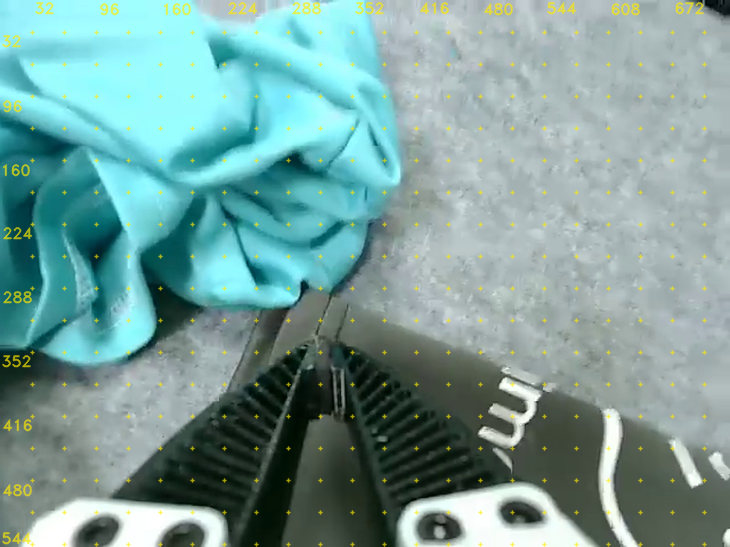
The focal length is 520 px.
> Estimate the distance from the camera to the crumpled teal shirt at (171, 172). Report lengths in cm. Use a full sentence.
The crumpled teal shirt at (171, 172) sits 14 cm from the camera.
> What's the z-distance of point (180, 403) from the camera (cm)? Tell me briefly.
Looking through the camera, point (180, 403) is about 17 cm away.
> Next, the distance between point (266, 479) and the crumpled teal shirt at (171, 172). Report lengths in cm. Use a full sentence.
The distance of point (266, 479) from the crumpled teal shirt at (171, 172) is about 9 cm.
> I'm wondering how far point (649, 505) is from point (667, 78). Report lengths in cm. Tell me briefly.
The distance of point (667, 78) from point (649, 505) is about 19 cm.
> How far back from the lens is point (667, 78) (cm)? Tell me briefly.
Point (667, 78) is at a depth of 24 cm.
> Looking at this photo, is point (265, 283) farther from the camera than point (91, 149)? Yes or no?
Yes
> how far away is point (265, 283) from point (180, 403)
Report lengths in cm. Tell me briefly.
Straight-line distance, point (180, 403) to point (265, 283): 5 cm.
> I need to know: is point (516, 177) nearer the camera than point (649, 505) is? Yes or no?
No
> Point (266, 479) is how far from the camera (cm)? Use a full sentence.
From the viewpoint of this photo, point (266, 479) is 9 cm away.
